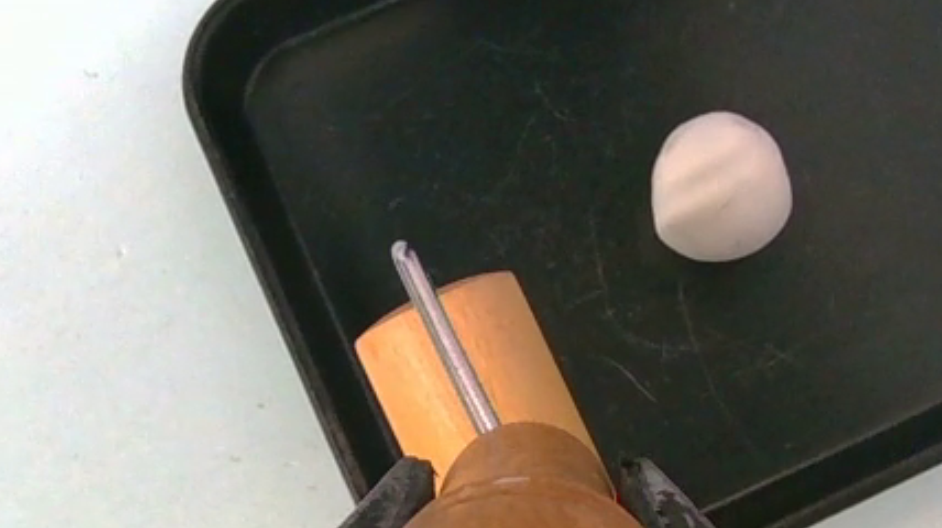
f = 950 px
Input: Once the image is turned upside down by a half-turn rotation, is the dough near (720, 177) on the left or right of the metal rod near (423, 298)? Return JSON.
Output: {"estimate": "left"}
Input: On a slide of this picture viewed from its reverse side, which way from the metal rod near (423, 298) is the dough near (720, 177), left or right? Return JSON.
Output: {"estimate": "left"}
